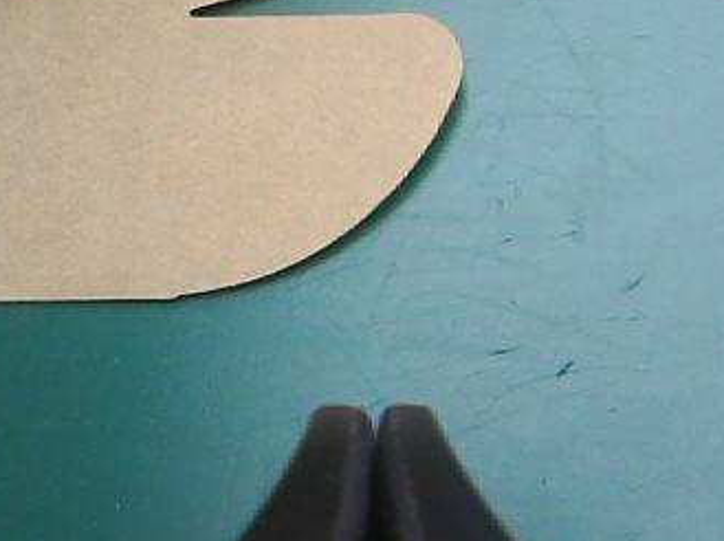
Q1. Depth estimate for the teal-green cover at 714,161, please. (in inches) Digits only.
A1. 12.9

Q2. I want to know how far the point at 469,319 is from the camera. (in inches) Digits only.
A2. 12.8

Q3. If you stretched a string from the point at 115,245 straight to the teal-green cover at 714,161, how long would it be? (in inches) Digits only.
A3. 7.4

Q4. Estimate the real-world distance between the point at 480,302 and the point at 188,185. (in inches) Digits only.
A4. 4.0

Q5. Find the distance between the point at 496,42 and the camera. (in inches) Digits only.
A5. 13.7

